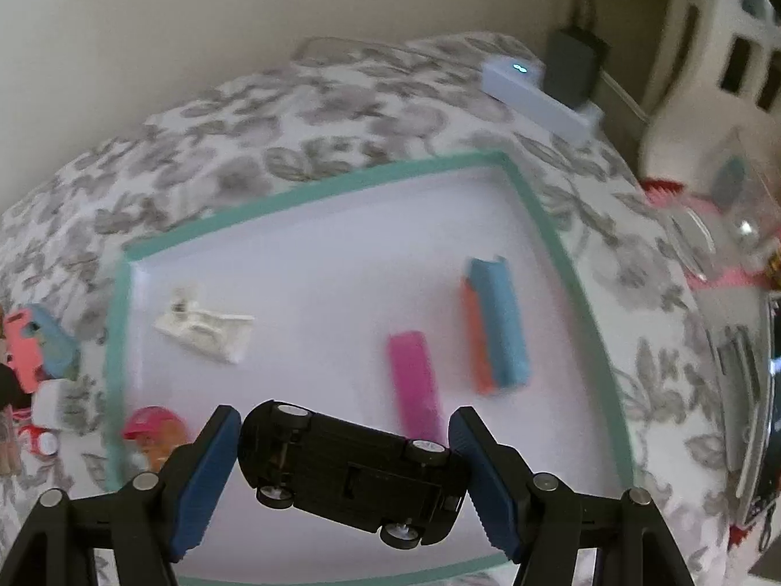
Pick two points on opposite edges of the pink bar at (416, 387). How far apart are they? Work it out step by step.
Physical size ≈ 2.2 cm
Endpoints: (394, 392), (436, 384)
Apparent size = √((436 − 394)² + (392 − 384)²) = 43 px
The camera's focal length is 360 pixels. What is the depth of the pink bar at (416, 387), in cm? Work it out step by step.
Depth = focal length × physical size ÷ apparent size = 360 × 2.2 ÷ 43 = 18.4 cm
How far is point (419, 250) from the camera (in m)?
0.22
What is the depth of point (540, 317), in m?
0.19
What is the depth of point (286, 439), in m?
0.10
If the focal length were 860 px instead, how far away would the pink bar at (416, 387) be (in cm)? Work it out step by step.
Depth = focal length × physical size ÷ apparent size = 860 × 2.2 ÷ 43 = 44.0 cm
